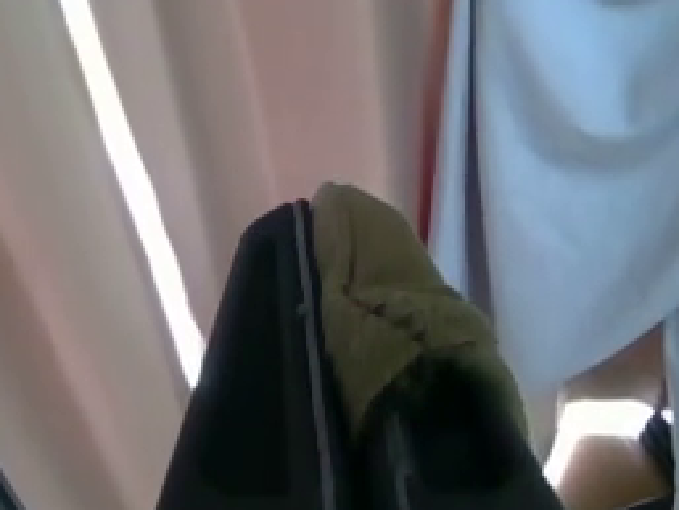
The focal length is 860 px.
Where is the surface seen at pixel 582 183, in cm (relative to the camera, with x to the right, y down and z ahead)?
(16.0, -4.8, 59.6)

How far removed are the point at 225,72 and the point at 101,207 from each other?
130 mm

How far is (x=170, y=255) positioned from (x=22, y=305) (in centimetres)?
12.8

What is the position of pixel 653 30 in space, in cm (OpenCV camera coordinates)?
(17.7, -12.8, 51.2)

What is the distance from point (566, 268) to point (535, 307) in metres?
0.054

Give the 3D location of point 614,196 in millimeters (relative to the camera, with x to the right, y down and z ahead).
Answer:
(180, -38, 592)

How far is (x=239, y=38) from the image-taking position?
568mm

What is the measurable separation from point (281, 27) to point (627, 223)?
0.265 m

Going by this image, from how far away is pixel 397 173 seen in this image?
672mm

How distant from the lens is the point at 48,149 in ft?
1.837

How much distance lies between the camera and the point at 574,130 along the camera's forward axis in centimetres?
57.3

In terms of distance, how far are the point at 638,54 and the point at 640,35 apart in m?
0.012

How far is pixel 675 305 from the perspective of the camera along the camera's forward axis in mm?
609

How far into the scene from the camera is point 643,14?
0.509 m

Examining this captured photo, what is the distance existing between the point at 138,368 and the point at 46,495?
0.245 meters

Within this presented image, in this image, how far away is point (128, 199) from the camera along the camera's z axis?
0.622 meters

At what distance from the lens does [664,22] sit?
1.661 feet

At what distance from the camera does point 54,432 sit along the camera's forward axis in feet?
2.663
